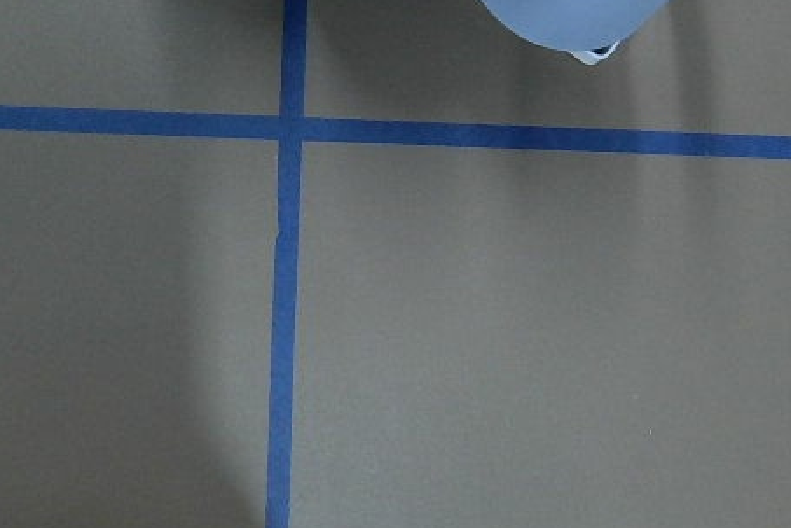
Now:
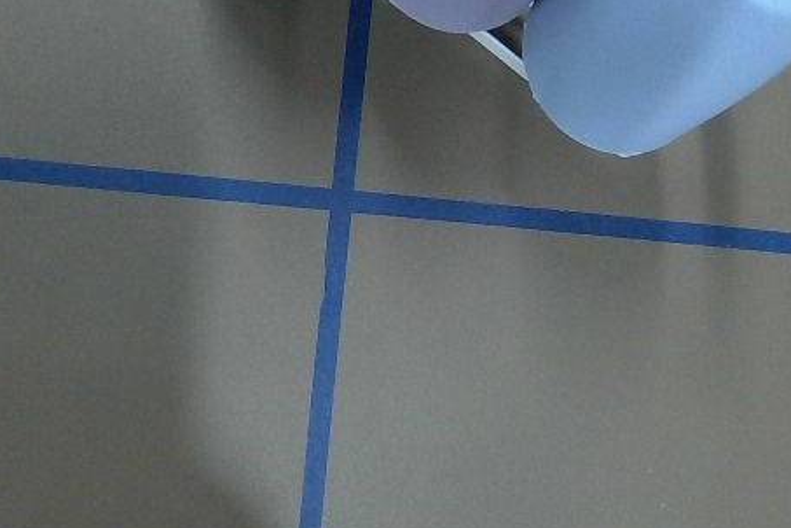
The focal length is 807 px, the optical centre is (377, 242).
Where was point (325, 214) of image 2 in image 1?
[274, 143]
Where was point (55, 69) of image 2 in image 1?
out of view
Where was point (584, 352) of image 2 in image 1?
[557, 275]
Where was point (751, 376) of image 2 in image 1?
[738, 292]
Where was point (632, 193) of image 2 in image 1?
[601, 103]
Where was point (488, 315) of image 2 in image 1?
[452, 241]
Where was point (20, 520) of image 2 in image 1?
out of view
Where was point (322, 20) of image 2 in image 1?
out of view
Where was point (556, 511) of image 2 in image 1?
[536, 443]
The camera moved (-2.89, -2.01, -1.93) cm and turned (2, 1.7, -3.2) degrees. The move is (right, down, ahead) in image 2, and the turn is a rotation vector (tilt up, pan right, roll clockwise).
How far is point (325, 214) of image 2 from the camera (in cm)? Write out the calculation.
Match in image 1: (274, 143)
Lens distortion: small
With the camera's turn undone = (274, 143) rotated by (-2, -1.7, 3.2) degrees = (255, 165)
Shift in x = 255 - 325 = -70 px
Pixels from centre = 255 - 377 = -122 px
Depth = (focal length * move right - pixels from centre * move ahead) / shift = (807 * (-2.89) - (-122) * (-1.93)) / (-70) = (-2332.23 - 235.46) / (-70) = -2567.69 / (-70) = 36.7 cm
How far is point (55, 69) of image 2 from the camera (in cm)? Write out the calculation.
Match in image 1: out of view, so can't triangulate
Estimated depth: about 35.3 cm
